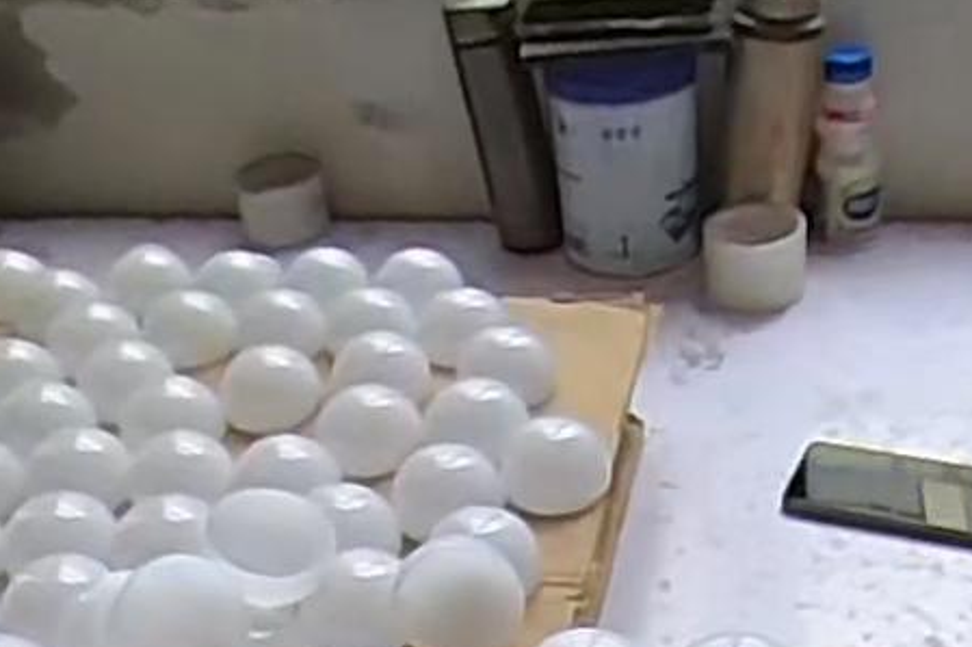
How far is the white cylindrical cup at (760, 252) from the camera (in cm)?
123.8
